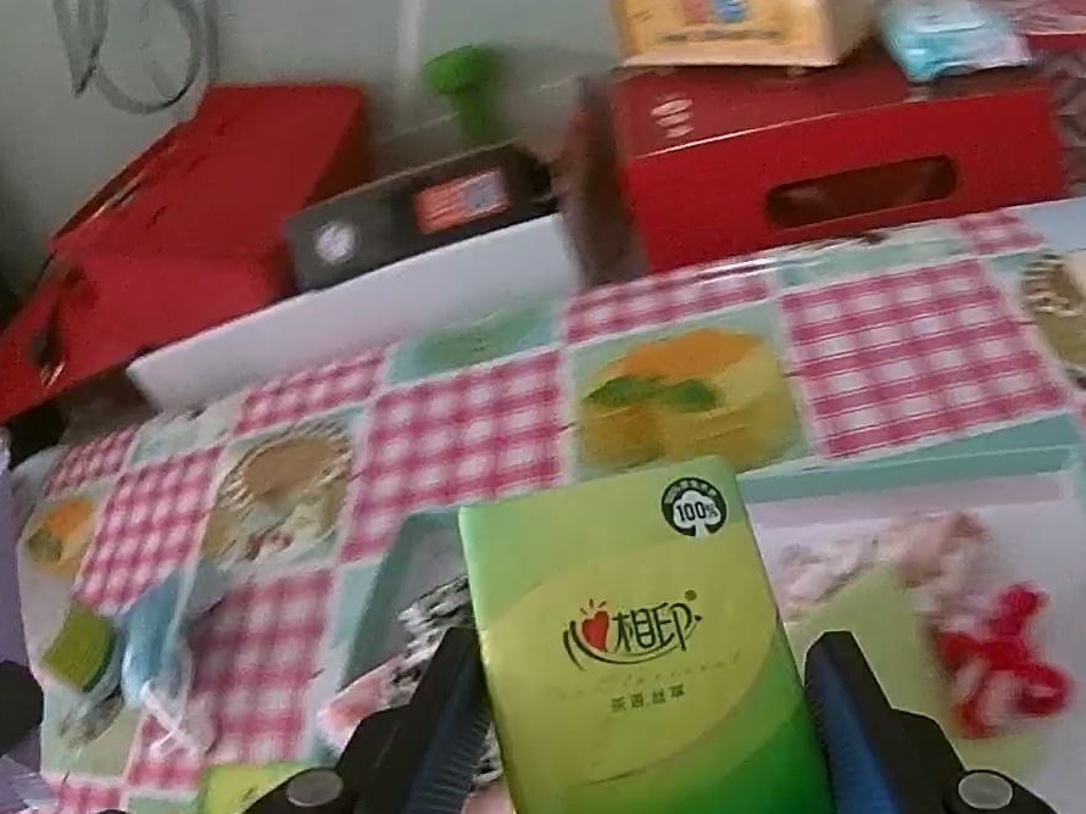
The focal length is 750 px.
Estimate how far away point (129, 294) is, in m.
0.51
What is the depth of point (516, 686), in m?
0.10
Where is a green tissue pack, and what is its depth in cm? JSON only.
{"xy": [657, 736], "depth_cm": 10.0}
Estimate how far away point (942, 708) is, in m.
0.22
